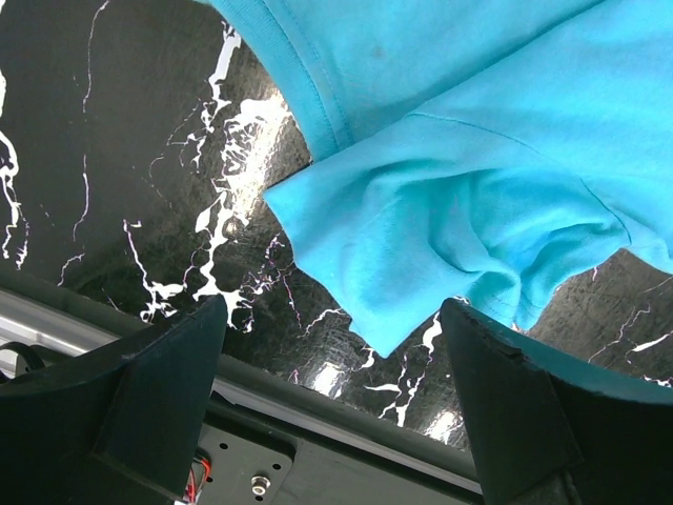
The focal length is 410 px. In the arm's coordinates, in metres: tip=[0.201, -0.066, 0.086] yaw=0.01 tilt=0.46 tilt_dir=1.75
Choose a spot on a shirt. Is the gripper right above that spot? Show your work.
Shirt: at (473, 158)
Where the gripper would land: (343, 250)
Offset right in the image: about 0.055 m
Offset up in the image: about 0.045 m
Image right, in the arm's axes = (cos(yaw), sin(yaw)) = (cos(0.01), sin(0.01)) = (1.000, 0.010)
Image up, in the arm's axes = (-sin(yaw), cos(yaw)) = (-0.010, 1.000)
Move = offset right * image right + offset up * image up = 0.055 * (1.000, 0.010) + 0.045 * (-0.010, 1.000) = (0.055, 0.046) m
New position = tip + move = (0.201, -0.066) + (0.055, 0.046) = (0.256, -0.020) m
Distance to move = sqrt(0.055^2 + 0.046^2) = 0.072 m
Lined up (within 0.02 m)? 0.072 >= 0.02, so no
